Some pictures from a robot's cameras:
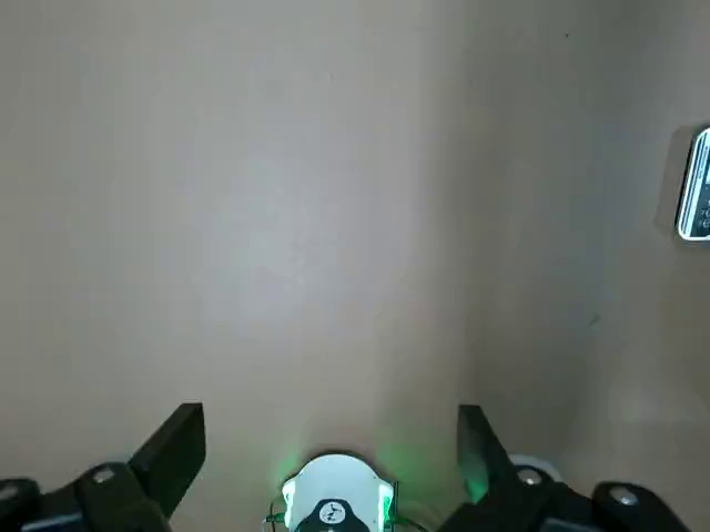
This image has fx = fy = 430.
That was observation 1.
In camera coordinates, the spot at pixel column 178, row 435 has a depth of 120 mm.
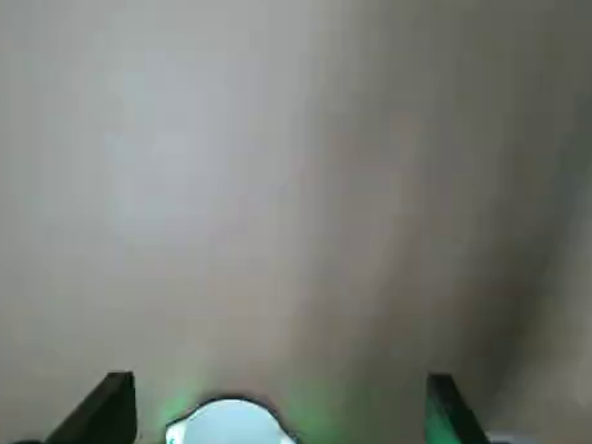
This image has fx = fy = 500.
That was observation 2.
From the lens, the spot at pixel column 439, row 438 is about 123 mm away.
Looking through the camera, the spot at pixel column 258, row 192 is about 611 mm away.
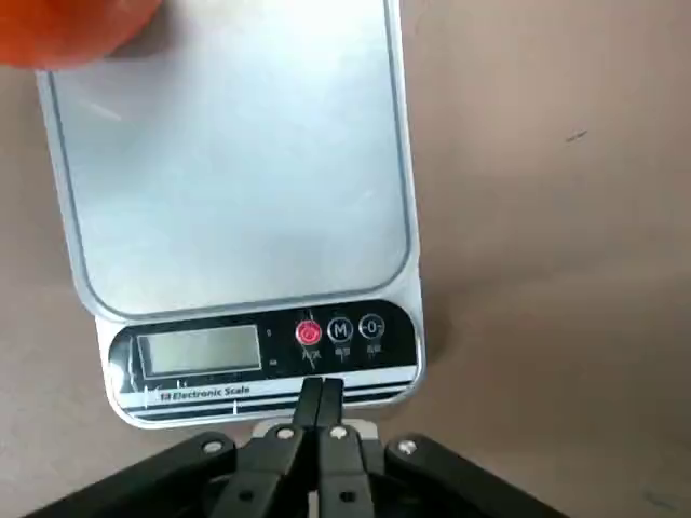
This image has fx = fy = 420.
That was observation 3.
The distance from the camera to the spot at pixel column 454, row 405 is 220 mm.
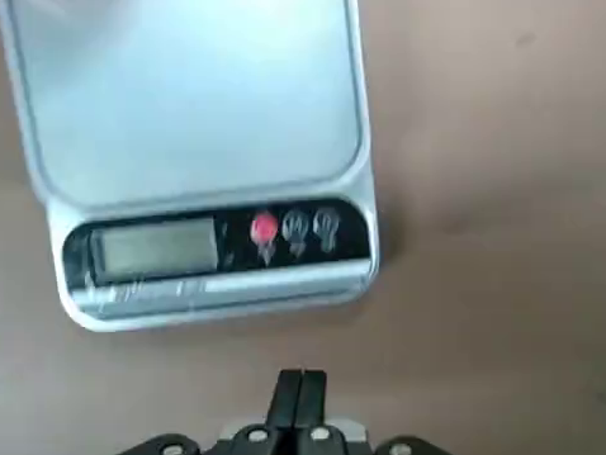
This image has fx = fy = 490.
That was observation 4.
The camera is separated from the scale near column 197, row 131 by 212 mm.
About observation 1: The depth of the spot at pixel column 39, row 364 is 687 mm.
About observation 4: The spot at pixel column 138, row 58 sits 208 mm from the camera.
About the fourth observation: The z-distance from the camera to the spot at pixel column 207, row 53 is 209 mm.
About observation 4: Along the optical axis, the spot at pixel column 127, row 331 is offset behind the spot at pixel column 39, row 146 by 43 mm.
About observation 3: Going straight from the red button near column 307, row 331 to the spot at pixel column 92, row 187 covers 108 mm.
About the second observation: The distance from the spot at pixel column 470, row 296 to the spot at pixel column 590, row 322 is 191 mm.
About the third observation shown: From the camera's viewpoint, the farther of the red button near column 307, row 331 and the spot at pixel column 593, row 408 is the spot at pixel column 593, row 408.
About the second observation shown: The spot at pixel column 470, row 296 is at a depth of 674 mm.
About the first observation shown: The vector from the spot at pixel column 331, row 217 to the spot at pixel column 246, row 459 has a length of 441 mm.
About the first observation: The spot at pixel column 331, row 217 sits 608 mm from the camera.
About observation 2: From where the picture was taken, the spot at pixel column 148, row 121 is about 576 mm away.
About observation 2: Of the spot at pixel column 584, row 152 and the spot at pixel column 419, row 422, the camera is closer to the spot at pixel column 584, row 152.
